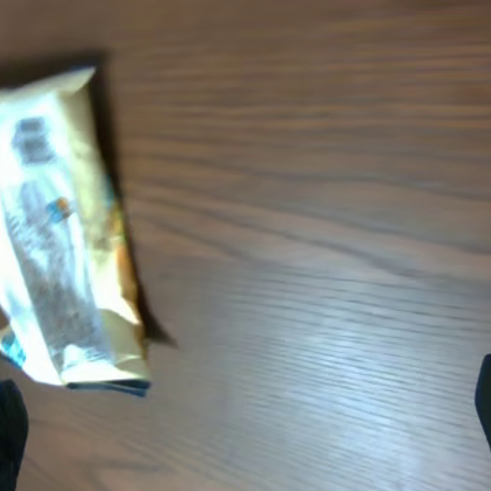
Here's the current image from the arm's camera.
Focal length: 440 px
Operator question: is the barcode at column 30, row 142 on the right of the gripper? Nope.
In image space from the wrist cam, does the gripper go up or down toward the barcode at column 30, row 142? up
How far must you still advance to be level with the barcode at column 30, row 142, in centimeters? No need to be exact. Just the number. 18
